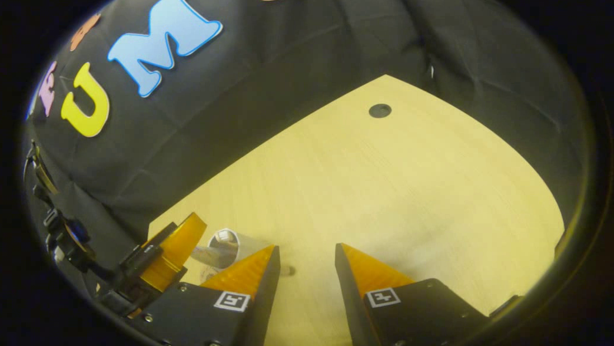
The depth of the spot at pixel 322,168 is 38.6cm.
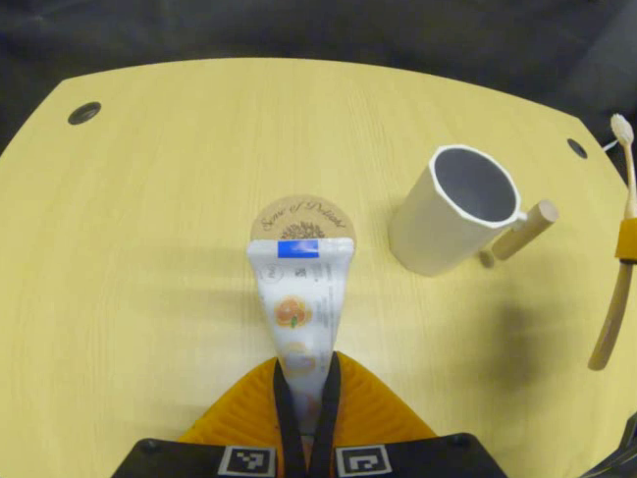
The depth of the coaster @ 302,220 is 31.3cm.
